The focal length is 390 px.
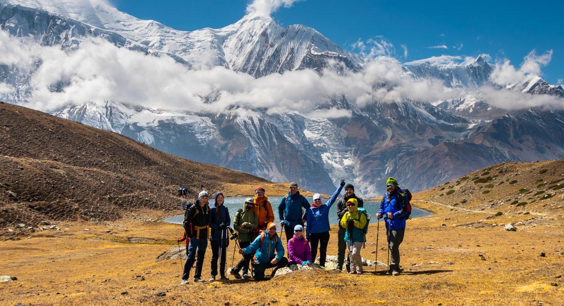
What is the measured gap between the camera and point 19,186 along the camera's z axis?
46368 millimetres

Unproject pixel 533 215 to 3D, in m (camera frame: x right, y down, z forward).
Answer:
(24.60, 6.11, 39.20)

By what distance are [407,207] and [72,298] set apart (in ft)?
36.5

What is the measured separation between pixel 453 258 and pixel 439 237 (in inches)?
484

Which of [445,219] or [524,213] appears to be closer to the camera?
[524,213]

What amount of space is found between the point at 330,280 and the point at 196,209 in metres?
4.96

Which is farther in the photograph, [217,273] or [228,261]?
[228,261]

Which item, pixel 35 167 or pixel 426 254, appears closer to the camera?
pixel 426 254

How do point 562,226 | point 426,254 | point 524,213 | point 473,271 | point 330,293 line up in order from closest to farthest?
point 330,293, point 473,271, point 426,254, point 562,226, point 524,213

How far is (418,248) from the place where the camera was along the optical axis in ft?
73.7

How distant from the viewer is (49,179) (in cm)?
5227

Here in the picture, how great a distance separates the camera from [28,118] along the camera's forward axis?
7717 cm

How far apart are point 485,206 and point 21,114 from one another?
285 ft

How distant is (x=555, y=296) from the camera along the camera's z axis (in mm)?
8908

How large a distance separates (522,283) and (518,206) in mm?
45322

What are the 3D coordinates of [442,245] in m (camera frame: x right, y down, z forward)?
(9.49, 5.46, 23.59)

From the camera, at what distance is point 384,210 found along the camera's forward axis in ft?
46.7

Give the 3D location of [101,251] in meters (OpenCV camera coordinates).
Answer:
(-13.15, 7.18, 28.09)

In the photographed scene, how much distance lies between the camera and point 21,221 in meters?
37.3

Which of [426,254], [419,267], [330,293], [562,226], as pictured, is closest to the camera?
[330,293]

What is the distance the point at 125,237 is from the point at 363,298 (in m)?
32.7

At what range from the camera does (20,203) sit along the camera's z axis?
1663 inches

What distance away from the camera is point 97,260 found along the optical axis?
23.6 metres
